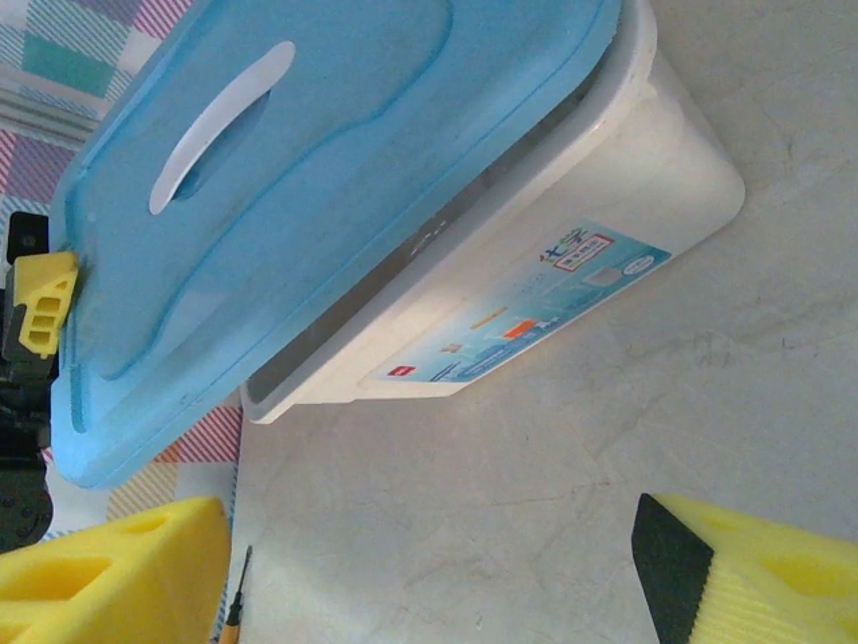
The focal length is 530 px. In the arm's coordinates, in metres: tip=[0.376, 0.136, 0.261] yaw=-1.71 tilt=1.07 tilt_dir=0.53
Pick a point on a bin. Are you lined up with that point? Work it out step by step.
Bin: at (577, 216)
Going straight down, the gripper lands at: (822, 495)
Gap right in the picture ≈ -0.041 m
Gap up in the picture ≈ 0.122 m
Picture right, in the arm's axes = (cos(yaw), sin(yaw)) = (cos(-1.71), sin(-1.71)) = (-0.139, -0.990)
Picture up, in the arm's axes = (-sin(yaw), cos(yaw)) = (0.990, -0.139)
Move = gap right * picture right + gap up * picture up = -0.041 * (-0.139, -0.990) + 0.122 * (0.990, -0.139) = (0.126, 0.024) m
Goal = tip + move = (0.376, 0.136) + (0.126, 0.024) = (0.502, 0.160) m
Distance to move = sqrt(0.126^2 + 0.024^2) = 0.128 m
Lined up (within 0.02 m)? 0.128 >= 0.02, so no
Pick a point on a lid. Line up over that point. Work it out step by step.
Lid: at (310, 176)
Going straight down, the gripper lands at: (822, 495)
Gap right in the picture ≈ -0.091 m
Gap up in the picture ≈ 0.123 m
Picture right, in the arm's axes = (cos(yaw), sin(yaw)) = (cos(-1.71), sin(-1.71)) = (-0.139, -0.990)
Picture up, in the arm's axes = (-sin(yaw), cos(yaw)) = (0.990, -0.139)
Move = gap right * picture right + gap up * picture up = -0.091 * (-0.139, -0.990) + 0.123 * (0.990, -0.139) = (0.134, 0.073) m
Goal = tip + move = (0.376, 0.136) + (0.134, 0.073) = (0.510, 0.209) m
Distance to move = sqrt(0.134^2 + 0.073^2) = 0.153 m
Already lined up (within 0.02 m)? 0.153 >= 0.02, so no
